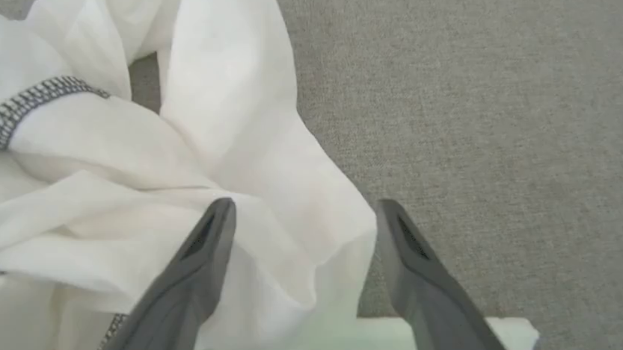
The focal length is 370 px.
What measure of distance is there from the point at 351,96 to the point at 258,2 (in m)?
0.063

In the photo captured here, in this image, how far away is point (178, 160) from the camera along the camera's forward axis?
0.423 feet

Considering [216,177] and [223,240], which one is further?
[216,177]

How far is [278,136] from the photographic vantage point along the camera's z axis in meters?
0.156

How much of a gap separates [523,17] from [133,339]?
23.8cm

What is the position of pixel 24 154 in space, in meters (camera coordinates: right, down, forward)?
(-0.087, -0.006, 0.109)

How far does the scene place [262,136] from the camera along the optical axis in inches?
6.00

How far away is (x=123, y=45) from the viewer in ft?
0.499

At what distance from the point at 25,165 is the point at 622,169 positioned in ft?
0.773

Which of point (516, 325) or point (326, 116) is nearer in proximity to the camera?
point (516, 325)

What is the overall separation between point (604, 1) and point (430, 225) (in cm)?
19.4

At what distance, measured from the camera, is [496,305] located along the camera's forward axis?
138mm

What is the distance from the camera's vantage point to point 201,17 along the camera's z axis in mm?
133

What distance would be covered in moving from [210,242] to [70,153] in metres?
0.058

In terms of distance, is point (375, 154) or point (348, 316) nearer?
point (348, 316)

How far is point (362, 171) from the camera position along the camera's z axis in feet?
0.522

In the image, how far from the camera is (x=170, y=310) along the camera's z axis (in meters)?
0.072

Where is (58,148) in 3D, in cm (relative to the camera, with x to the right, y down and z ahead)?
(-7.7, -0.8, 10.9)

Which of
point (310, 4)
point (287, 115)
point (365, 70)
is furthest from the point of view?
point (310, 4)

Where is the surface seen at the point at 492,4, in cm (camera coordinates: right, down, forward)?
(10.4, -9.8, 20.8)

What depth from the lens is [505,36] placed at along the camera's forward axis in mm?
198

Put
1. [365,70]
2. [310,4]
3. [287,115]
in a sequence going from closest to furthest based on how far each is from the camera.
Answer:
[287,115], [365,70], [310,4]
